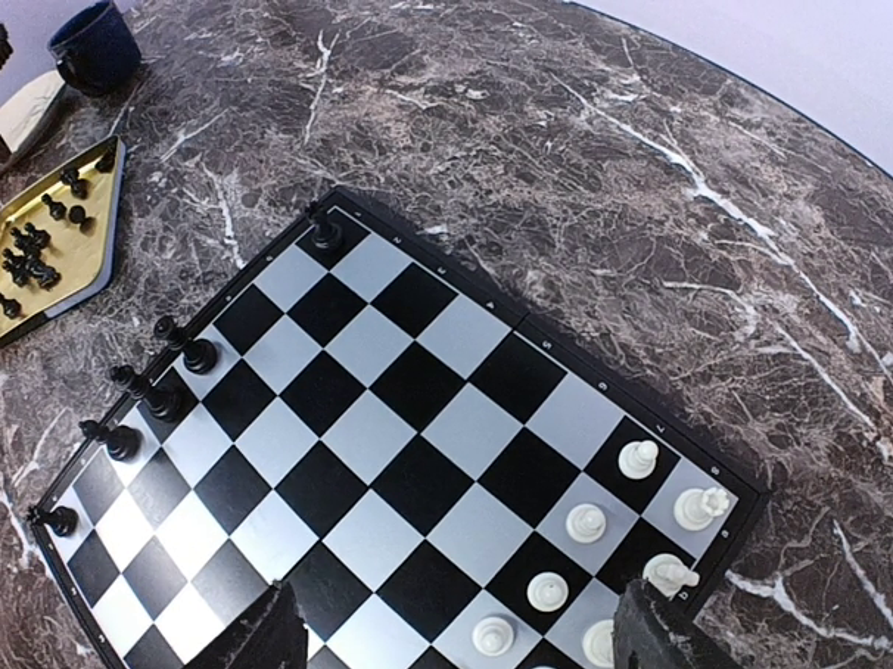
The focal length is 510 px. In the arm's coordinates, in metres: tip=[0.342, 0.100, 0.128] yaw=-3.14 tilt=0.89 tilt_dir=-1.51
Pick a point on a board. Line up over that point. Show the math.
Board: at (391, 441)
Where the gripper would land: (479, 594)
Offset right in the image: about -0.037 m
Offset up in the image: about 0.065 m
Image right, in the arm's axes = (cos(yaw), sin(yaw)) = (cos(-3.14), sin(-3.14)) = (-1.000, -0.002)
Image up, in the arm's axes = (-sin(yaw), cos(yaw)) = (0.002, -1.000)
Move = offset right * image right + offset up * image up = -0.037 * (-1.000, -0.002) + 0.065 * (0.002, -1.000) = (0.037, -0.065) m
New position = tip + move = (0.342, 0.100) + (0.037, -0.065) = (0.379, 0.035) m
Distance to move = sqrt(0.037^2 + (-0.065)^2) = 0.075 m
Lined up already (within 0.02 m)? 0.075 >= 0.02, so no
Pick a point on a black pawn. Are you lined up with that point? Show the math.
Black pawn: at (201, 354)
Where the gripper would land: (479, 594)
Offset right in the image: about -0.139 m
Offset up in the image: about 0.107 m
Image right, in the arm's axes = (cos(yaw), sin(yaw)) = (cos(-3.14), sin(-3.14)) = (-1.000, -0.002)
Image up, in the arm's axes = (-sin(yaw), cos(yaw)) = (0.002, -1.000)
Move = offset right * image right + offset up * image up = -0.139 * (-1.000, -0.002) + 0.107 * (0.002, -1.000) = (0.139, -0.107) m
New position = tip + move = (0.342, 0.100) + (0.139, -0.107) = (0.481, -0.007) m
Distance to move = sqrt(0.139^2 + (-0.107)^2) = 0.175 m
Lined up (within 0.02 m)? 0.175 >= 0.02, so no
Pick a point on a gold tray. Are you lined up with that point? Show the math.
Gold tray: at (80, 254)
Where the gripper would land: (479, 594)
Offset right in the image: about -0.304 m
Offset up in the image: about 0.210 m
Image right, in the arm's axes = (cos(yaw), sin(yaw)) = (cos(-3.14), sin(-3.14)) = (-1.000, -0.002)
Image up, in the arm's axes = (-sin(yaw), cos(yaw)) = (0.002, -1.000)
Move = offset right * image right + offset up * image up = -0.304 * (-1.000, -0.002) + 0.210 * (0.002, -1.000) = (0.304, -0.209) m
New position = tip + move = (0.342, 0.100) + (0.304, -0.209) = (0.646, -0.109) m
Distance to move = sqrt(0.304^2 + (-0.209)^2) = 0.369 m
Lined up (within 0.02 m)? 0.369 >= 0.02, so no
